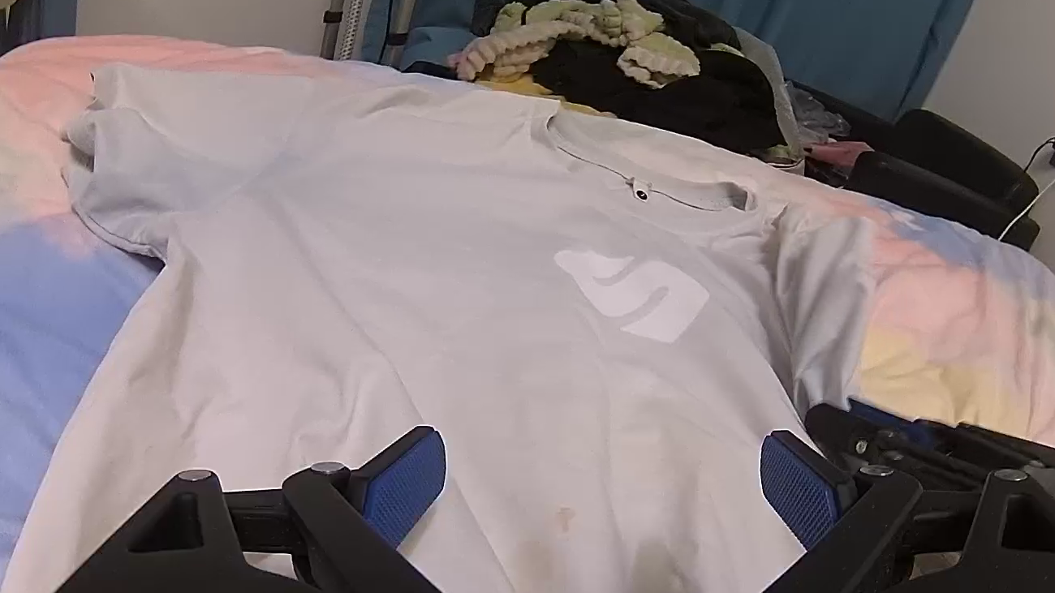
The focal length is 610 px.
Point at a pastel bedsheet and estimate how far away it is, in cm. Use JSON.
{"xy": [975, 318], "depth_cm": 54.4}
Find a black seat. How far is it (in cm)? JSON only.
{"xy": [934, 156], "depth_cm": 161.1}
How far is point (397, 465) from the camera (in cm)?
11.5
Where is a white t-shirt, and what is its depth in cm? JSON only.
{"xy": [447, 277], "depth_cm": 31.8}
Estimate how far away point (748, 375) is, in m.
0.327
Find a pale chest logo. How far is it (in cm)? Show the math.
Pixel: (634, 302)
Edges: (558, 253), (693, 320)
Apparent size = √((693 - 558)² + (320 - 253)²) = 151 px
Real size ≈ 9.4 cm
Depth = focal length · real size / apparent size = 610 · 9.4 / 151 = 38.0 cm
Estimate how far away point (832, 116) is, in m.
1.586
